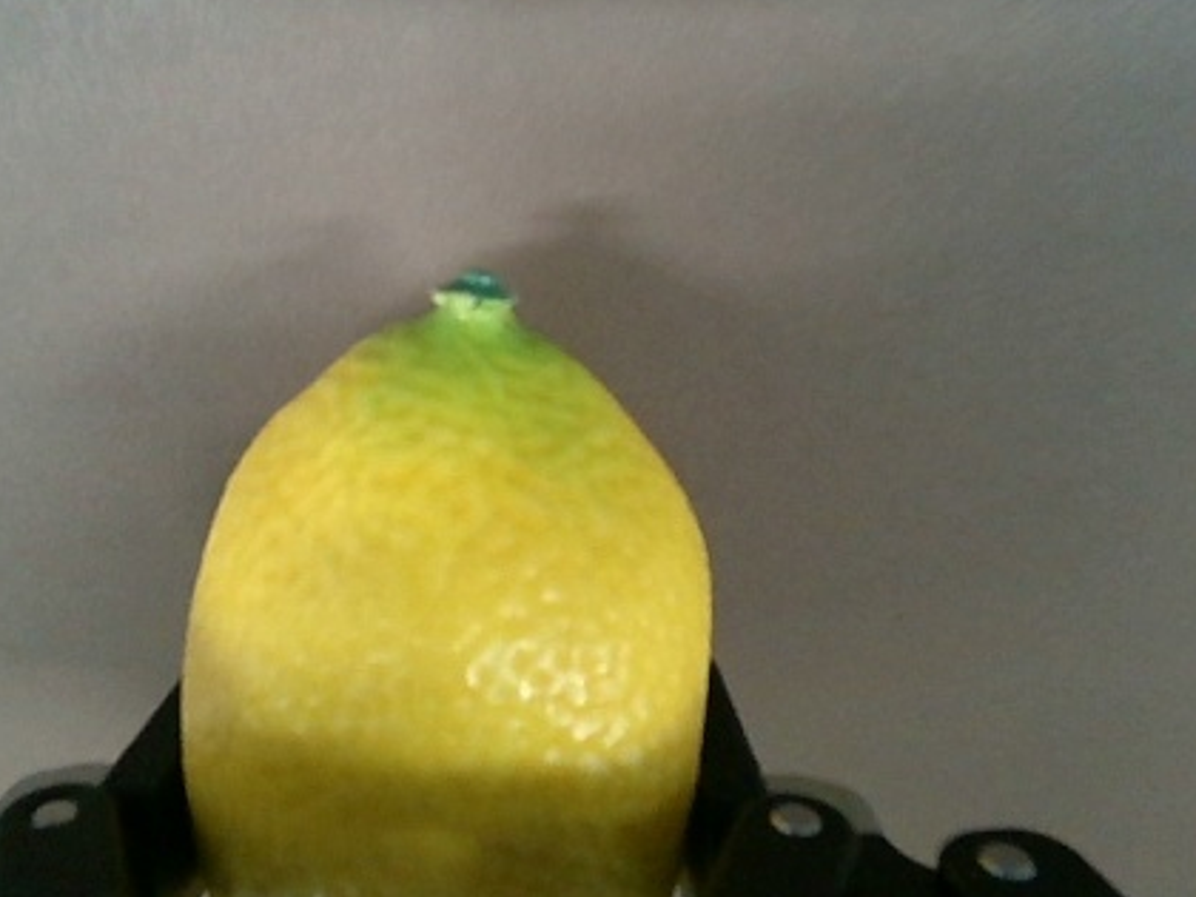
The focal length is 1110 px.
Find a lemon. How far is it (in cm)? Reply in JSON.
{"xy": [448, 630], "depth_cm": 10.4}
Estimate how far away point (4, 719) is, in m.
0.18
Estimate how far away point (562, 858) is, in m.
0.11
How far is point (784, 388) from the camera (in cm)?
16.2
